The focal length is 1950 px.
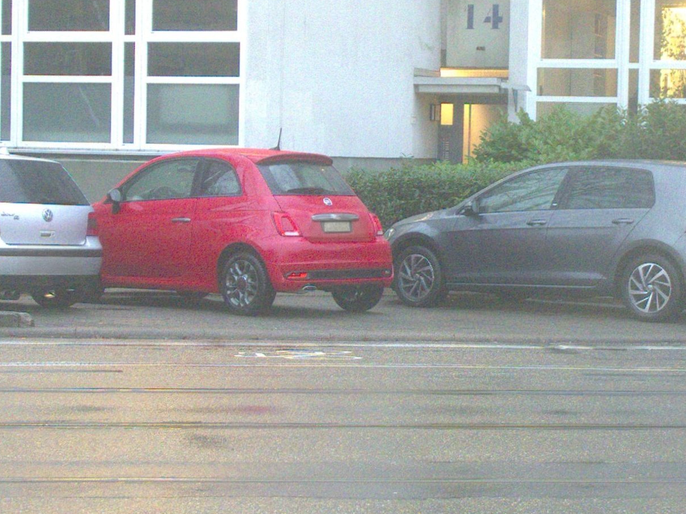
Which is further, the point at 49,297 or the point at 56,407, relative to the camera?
the point at 49,297

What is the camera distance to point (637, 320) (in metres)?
17.6

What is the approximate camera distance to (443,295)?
62.0 feet

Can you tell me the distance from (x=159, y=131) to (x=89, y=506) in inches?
707

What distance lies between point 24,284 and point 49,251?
1.14 feet

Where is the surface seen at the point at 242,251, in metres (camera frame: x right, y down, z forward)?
(-0.90, -0.05, 17.44)

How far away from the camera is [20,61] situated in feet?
86.5

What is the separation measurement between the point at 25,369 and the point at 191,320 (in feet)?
14.0

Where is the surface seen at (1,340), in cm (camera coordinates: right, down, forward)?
(-265, 65, 1512)

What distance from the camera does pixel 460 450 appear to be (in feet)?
31.3

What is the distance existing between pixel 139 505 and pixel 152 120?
17.9 meters

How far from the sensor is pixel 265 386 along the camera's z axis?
11900 mm

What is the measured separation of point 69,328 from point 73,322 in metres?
0.34

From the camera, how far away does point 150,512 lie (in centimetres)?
784

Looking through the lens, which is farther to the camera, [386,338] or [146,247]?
[146,247]

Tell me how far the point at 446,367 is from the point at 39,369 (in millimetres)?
2857

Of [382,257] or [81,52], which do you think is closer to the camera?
[382,257]

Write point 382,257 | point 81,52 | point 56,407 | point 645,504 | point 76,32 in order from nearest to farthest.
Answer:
point 645,504, point 56,407, point 382,257, point 76,32, point 81,52

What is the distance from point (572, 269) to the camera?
708 inches

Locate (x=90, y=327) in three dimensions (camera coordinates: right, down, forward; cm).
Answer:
(-206, 57, 1589)

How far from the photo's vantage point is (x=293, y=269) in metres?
17.0

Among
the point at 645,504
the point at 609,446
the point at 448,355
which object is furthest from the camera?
the point at 448,355

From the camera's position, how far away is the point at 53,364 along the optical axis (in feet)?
42.9
